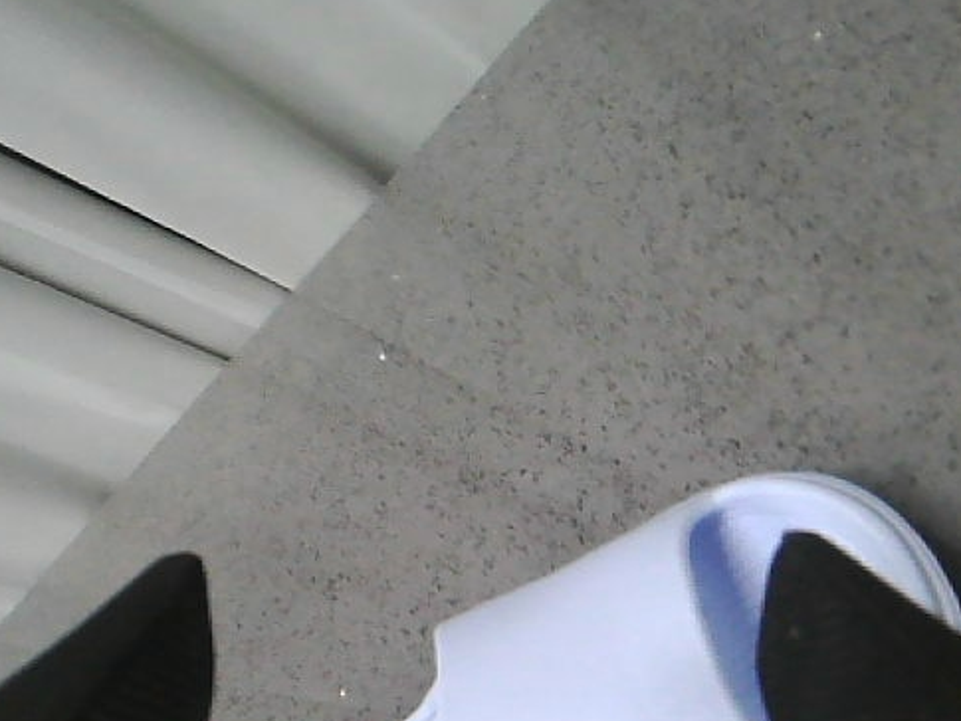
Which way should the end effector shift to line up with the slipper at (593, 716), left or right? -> right
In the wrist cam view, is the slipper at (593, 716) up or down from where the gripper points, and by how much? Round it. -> 4in down
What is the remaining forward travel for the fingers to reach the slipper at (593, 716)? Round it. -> 4in
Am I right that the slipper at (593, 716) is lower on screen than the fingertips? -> yes
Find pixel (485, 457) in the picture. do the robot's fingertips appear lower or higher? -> lower
